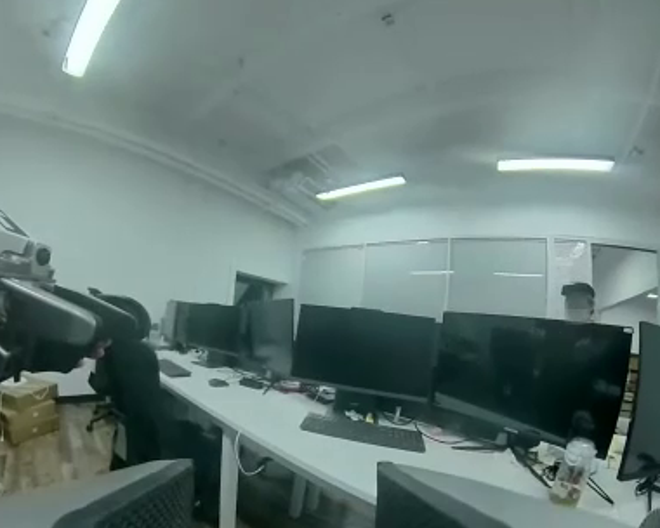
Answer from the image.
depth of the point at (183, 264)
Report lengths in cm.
306.6 cm.
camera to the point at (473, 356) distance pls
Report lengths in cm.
84.0 cm.
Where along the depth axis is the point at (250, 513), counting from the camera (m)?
0.975 m.
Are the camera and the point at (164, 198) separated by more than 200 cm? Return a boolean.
True
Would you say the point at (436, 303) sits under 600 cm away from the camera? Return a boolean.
True
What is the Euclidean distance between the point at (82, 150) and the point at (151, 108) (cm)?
91.6 cm.
